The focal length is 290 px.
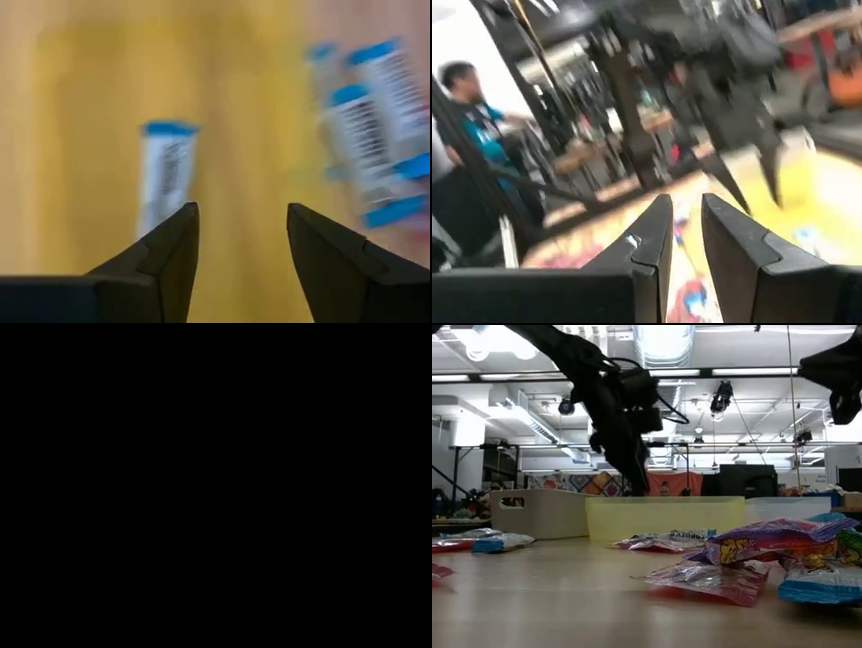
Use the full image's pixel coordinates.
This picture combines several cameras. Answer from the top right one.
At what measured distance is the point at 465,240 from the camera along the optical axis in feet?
9.924

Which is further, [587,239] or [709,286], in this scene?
[587,239]

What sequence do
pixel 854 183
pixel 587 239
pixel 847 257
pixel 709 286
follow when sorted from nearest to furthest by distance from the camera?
pixel 847 257
pixel 709 286
pixel 854 183
pixel 587 239

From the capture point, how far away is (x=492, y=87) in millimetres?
2232

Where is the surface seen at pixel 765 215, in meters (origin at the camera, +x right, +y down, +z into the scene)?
(0.191, 0.087, 0.460)

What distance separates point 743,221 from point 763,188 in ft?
1.312

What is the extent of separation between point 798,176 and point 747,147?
0.468ft

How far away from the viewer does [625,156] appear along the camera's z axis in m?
0.731

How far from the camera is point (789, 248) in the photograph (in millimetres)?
64

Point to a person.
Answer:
[465, 116]

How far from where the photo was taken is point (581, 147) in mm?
1901

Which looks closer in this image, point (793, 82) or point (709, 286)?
point (709, 286)

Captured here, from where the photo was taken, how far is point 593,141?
1.899 m

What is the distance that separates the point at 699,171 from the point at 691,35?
459mm

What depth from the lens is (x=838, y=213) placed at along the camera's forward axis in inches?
16.04

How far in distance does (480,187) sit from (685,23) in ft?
1.995

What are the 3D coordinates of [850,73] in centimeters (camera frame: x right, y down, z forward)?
(182.9, -79.2, 249.8)

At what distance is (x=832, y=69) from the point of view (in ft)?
8.812
